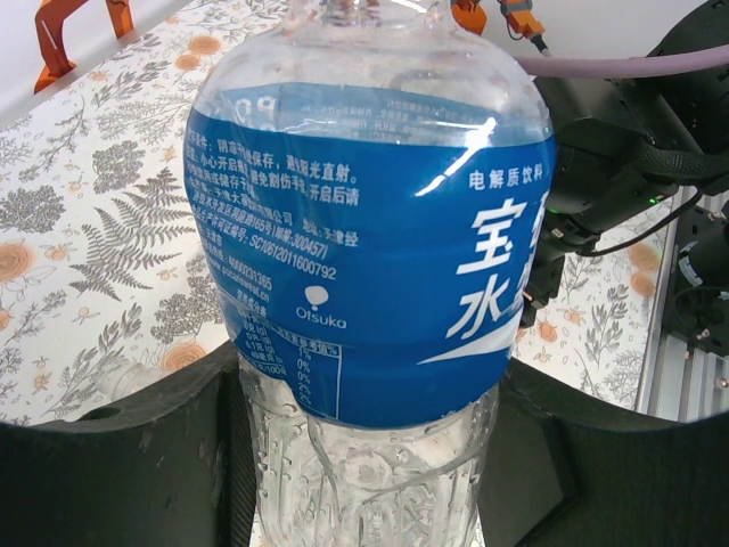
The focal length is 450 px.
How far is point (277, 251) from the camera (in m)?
0.064
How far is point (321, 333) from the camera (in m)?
0.066
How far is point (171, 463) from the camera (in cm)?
7.3
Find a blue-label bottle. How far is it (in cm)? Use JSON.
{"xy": [370, 251], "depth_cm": 5.9}
